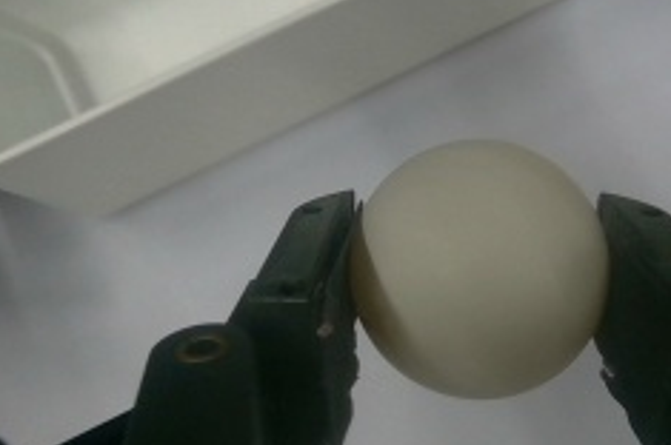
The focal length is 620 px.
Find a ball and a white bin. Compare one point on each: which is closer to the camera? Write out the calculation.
Ball: pixel (478, 246), depth ≈ 8.9 cm
White bin: pixel (164, 9), depth ≈ 29.3 cm
Compare the depths: 8.9 < 29.3
Answer: ball
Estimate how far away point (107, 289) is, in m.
0.265
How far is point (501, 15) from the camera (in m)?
0.283
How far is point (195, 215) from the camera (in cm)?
27.4
